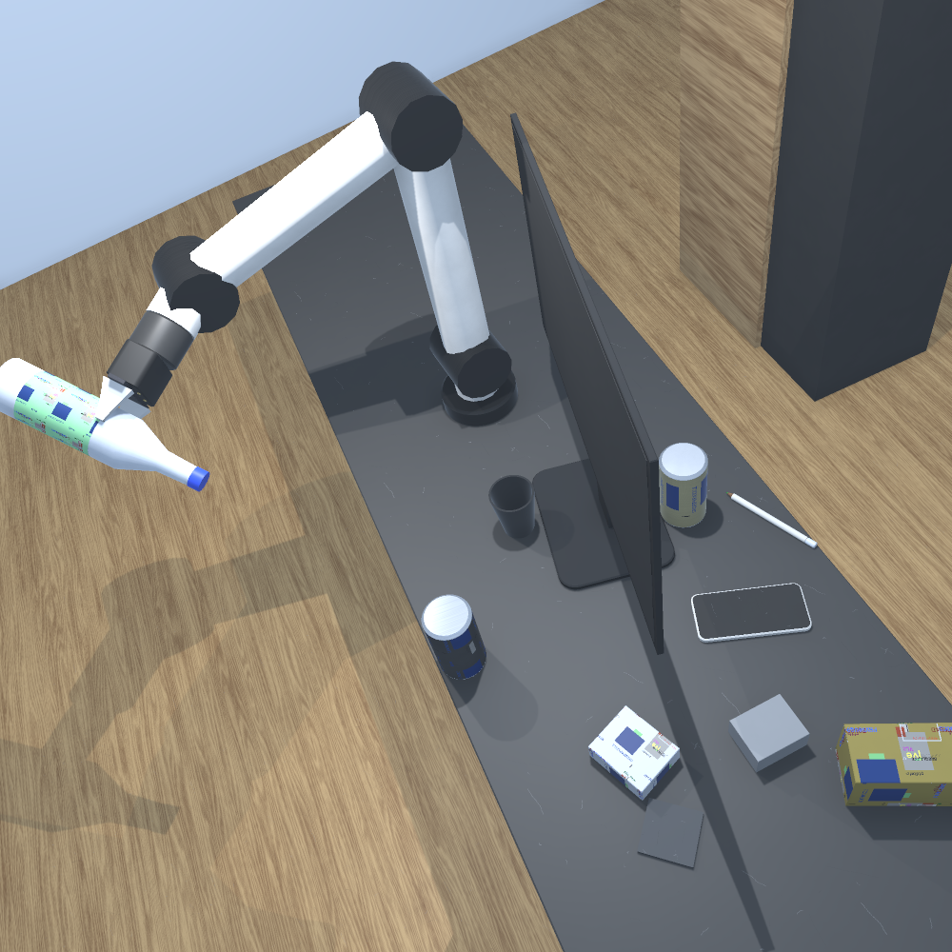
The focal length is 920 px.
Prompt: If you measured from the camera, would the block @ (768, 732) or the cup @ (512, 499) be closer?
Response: block

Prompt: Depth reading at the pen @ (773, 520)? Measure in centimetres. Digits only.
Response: 130

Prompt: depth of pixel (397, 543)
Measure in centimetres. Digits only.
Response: 140

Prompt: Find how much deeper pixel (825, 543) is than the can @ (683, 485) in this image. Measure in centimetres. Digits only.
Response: 81

